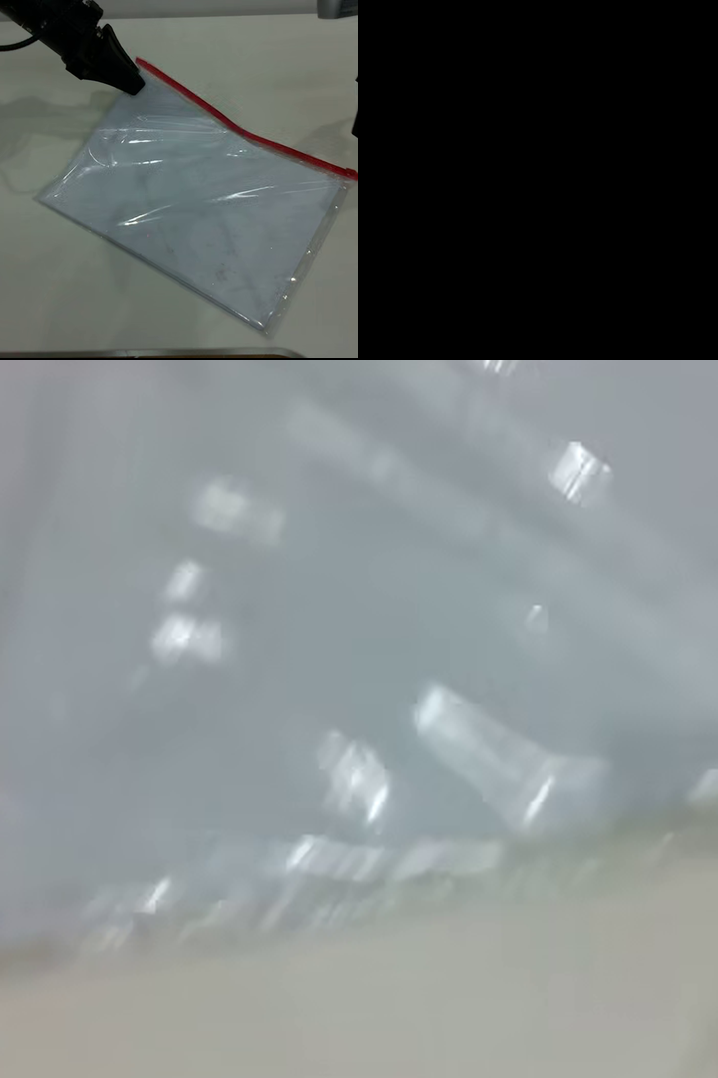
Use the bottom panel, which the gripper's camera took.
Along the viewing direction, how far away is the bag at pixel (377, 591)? 0.229 metres.
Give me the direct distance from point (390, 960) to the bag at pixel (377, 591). 0.076 metres.
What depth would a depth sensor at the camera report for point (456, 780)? 0.235 metres.
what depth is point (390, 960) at 0.251 metres.
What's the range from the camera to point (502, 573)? 0.221 metres.
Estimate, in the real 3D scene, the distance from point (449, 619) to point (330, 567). 0.024 metres.
